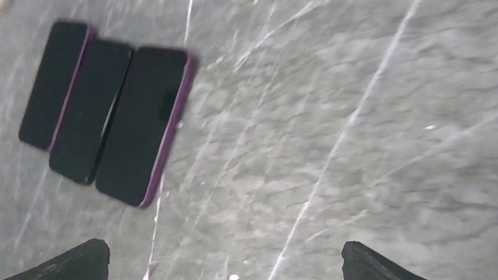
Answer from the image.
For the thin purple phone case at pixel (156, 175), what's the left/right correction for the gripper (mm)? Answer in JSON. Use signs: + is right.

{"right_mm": -67}

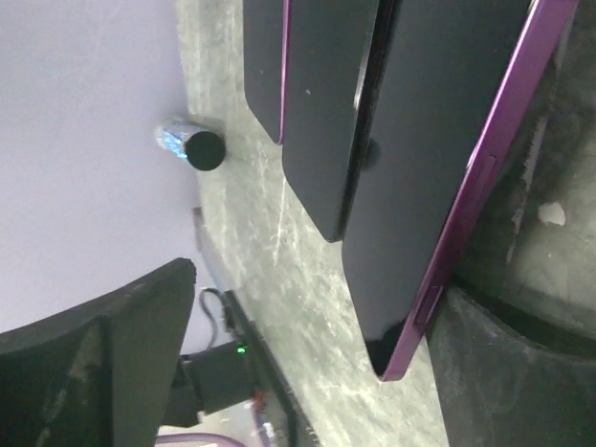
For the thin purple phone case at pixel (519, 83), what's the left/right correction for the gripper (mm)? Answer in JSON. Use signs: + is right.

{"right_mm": 47}

